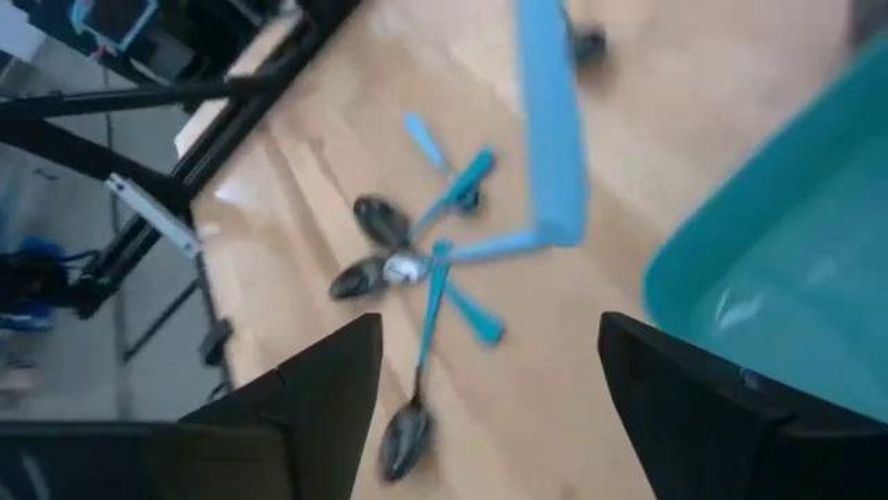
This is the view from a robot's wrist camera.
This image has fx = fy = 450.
Q1. Relative to my fingertips, how far to the side is the light-blue handle seen at (414, 125)?
A1. Left 4.6 centimeters.

Q2. camera image wise should i go up or down to be aiming at the light-blue handle seen at (414, 125)
A2. Up.

Q3. How far forward until the jaws are level with the light-blue handle seen at (414, 125)?
A3. 40.0 centimeters.

